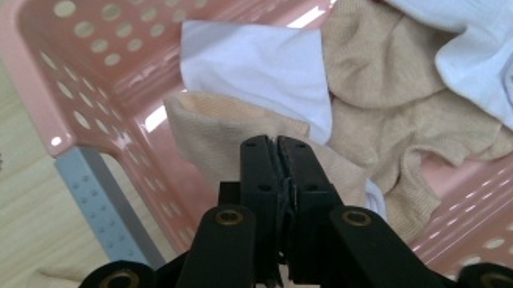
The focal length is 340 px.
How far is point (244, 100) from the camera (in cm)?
17.7
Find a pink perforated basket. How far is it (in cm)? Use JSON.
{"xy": [88, 27], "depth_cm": 15.9}
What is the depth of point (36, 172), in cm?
20.4
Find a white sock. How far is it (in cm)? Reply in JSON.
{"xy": [253, 63], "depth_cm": 19.6}
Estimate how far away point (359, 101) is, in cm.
18.5
